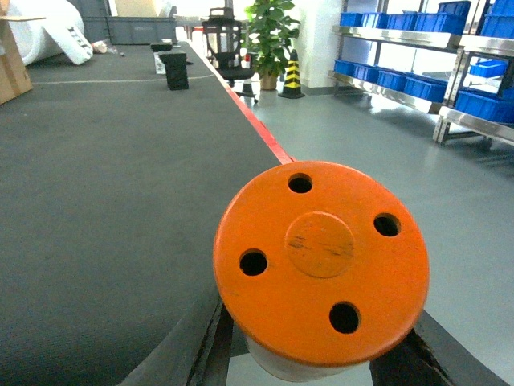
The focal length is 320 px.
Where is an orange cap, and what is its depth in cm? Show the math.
Pixel: (322, 259)
Opposite edges: (214, 264), (427, 264)
Apparent size = 427 - 214 = 213 px
True size ≈ 4.4 cm
Distance = focal length × true size / apparent size = 320 × 4.4 / 213 = 6.6 cm
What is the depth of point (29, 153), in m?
0.72
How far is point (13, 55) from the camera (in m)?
1.14
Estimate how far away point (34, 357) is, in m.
0.31
